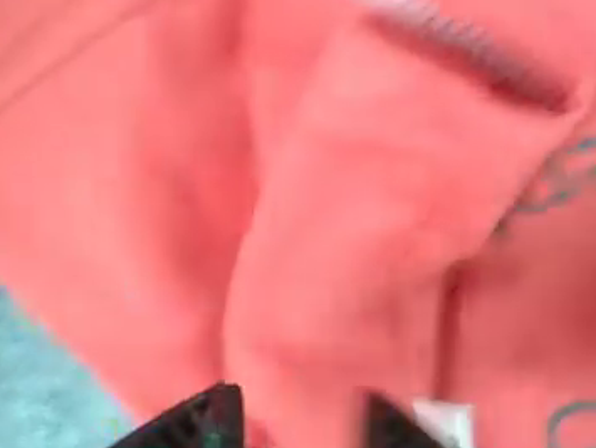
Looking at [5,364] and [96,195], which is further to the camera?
[5,364]

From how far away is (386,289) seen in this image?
17.1 cm

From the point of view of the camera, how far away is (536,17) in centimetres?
15.6

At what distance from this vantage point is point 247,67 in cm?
16.8

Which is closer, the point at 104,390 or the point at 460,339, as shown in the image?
the point at 460,339

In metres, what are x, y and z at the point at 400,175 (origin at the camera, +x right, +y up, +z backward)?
(0.022, 0.010, -0.162)

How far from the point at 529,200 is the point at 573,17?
39mm

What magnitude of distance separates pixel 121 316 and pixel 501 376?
94 mm

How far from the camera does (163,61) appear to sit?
16.3 centimetres

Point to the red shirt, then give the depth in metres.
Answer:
(415, 133), 0.159 metres

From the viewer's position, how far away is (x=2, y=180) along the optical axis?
0.573 feet

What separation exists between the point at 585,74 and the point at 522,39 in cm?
1.5

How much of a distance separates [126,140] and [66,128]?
0.013m

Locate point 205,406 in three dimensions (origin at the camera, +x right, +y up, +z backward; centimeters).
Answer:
(-1.5, -3.0, -12.4)

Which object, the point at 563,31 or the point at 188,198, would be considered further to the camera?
the point at 188,198

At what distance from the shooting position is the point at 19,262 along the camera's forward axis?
18.5cm

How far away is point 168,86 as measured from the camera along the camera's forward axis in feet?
0.544

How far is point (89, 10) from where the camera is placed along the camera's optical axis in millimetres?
158
